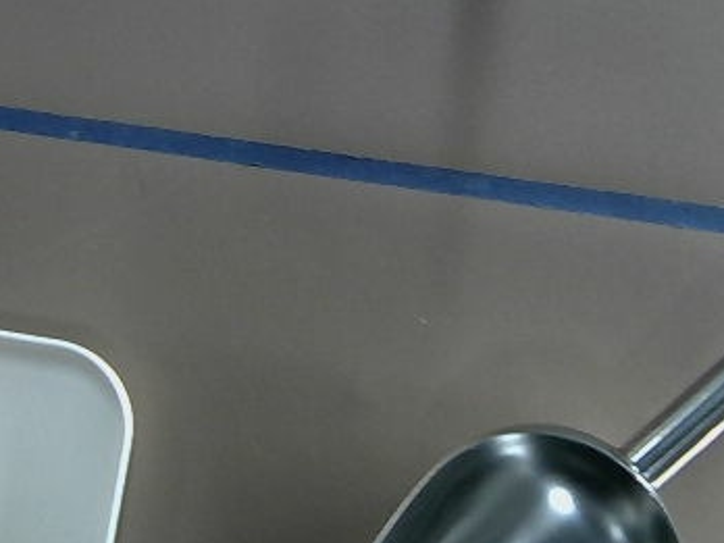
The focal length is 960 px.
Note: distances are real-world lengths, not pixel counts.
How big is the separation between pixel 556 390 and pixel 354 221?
104 millimetres

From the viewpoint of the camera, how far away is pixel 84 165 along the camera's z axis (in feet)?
1.318

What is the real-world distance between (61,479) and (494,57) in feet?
0.804

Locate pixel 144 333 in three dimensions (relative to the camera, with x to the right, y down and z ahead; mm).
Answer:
(-89, 26, 397)

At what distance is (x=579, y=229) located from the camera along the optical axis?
38.2 centimetres

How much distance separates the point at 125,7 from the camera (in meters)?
0.402

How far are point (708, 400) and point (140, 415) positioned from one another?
8.63 inches

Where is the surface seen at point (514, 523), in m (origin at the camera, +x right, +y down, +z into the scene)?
(0.055, 0.090, 0.349)

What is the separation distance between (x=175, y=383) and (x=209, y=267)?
4.9 cm

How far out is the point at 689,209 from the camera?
0.378 metres

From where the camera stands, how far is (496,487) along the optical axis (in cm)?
34.7

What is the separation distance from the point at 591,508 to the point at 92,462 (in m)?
0.196

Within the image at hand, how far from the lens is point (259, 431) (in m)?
0.392

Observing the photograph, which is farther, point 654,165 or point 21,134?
point 21,134

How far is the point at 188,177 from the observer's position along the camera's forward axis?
1.304 ft

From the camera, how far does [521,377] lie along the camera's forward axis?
0.383m

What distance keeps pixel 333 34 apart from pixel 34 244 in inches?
6.01

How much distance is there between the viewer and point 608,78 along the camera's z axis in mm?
382

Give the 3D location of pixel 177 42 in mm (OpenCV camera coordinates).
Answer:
(-77, -96, 399)
